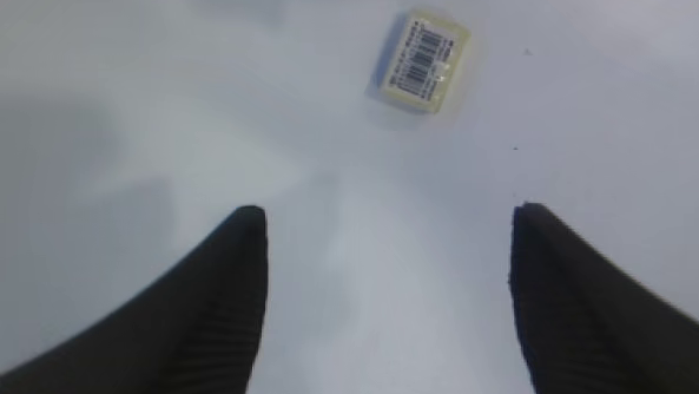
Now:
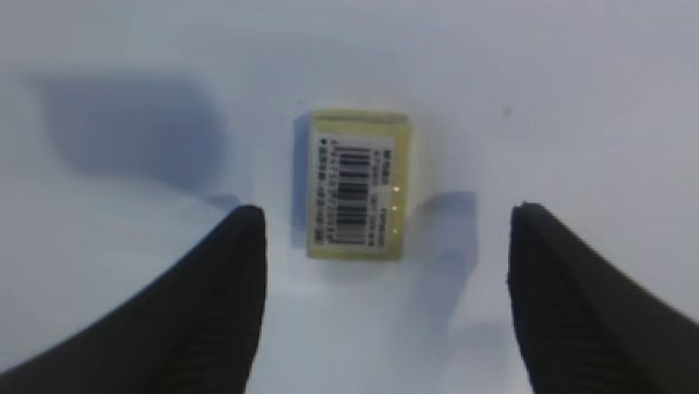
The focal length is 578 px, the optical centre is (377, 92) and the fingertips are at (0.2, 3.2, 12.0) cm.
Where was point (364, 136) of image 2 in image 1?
[441, 28]
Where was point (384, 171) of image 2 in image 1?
[446, 53]
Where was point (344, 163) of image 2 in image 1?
[424, 40]
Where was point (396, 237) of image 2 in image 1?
[439, 98]
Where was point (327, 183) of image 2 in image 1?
[409, 49]
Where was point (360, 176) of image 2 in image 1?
[430, 51]
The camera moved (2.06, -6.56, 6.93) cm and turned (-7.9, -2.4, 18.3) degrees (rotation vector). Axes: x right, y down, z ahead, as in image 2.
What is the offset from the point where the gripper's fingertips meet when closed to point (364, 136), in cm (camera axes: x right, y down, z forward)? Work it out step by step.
Match in image 1: (441, 28)
Lens distortion: small
Without the rotation = (441, 28) rotated by (7.9, 2.4, -18.3) degrees = (430, -75)
Disparity in y = -75 - 136 = -211 px
Pixels from centre = -75 - 92 = -167 px
Depth = (focal length * move down - pixels from centre * move ahead) / disparity = (578 * (-6.56) - (-167) * 6.93) / (-211) = (-3791.68 - (-1157.31)) / (-211) = -2634.37 / (-211) = 12.5 cm
Right of the camera = (x - centre x) * depth / focal length = (364 - 377) * 12.5 / 578 = -0.3 cm
Down from the camera = (y - centre y) * depth / focal length = (136 - 92) * 12.5 / 578 = 1.0 cm
Offset = (right, down, depth) - fingertips = (-0.3, 1.0, 12.5) - (0.2, 3.2, 12.0) = (-0.5, -2.2, 0.5) cm
Would closing now pinch that exact spot? no
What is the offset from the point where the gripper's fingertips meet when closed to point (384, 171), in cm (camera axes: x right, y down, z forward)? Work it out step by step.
Match in image 1: (446, 53)
Lens distortion: small
Without the rotation = (446, 53) rotated by (7.9, 2.4, -18.3) degrees = (443, -52)
Disparity in y = -52 - 171 = -223 px
Pixels from centre = -52 - 92 = -144 px
Depth = (focal length * move down - pixels from centre * move ahead) / disparity = (578 * (-6.56) - (-144) * 6.93) / (-223) = (-3791.68 - (-997.92)) / (-223) = -2793.76 / (-223) = 12.5 cm
Right of the camera = (x - centre x) * depth / focal length = (384 - 377) * 12.5 / 578 = 0.2 cm
Down from the camera = (y - centre y) * depth / focal length = (171 - 92) * 12.5 / 578 = 1.7 cm
Offset = (right, down, depth) - fingertips = (0.2, 1.7, 12.5) - (0.2, 3.2, 12.0) = (0.0, -1.5, 0.5) cm
Would closing now pinch that exact spot? maybe
